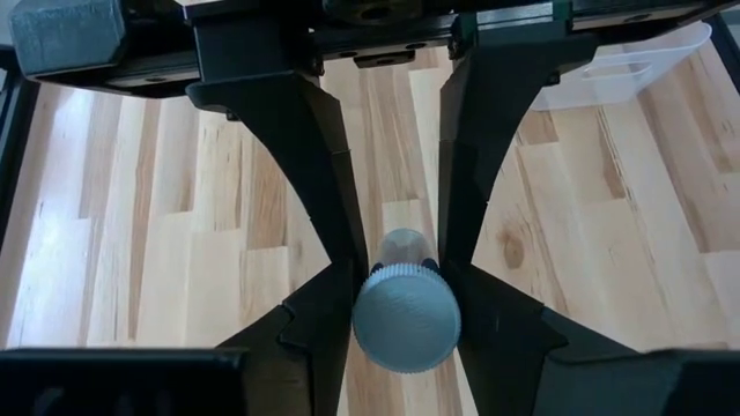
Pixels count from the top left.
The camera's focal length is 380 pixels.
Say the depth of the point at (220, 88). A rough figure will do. around 3 inches
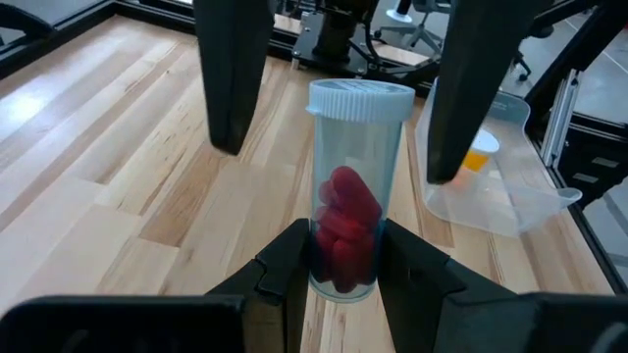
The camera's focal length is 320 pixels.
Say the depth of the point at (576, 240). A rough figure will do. around 15 inches
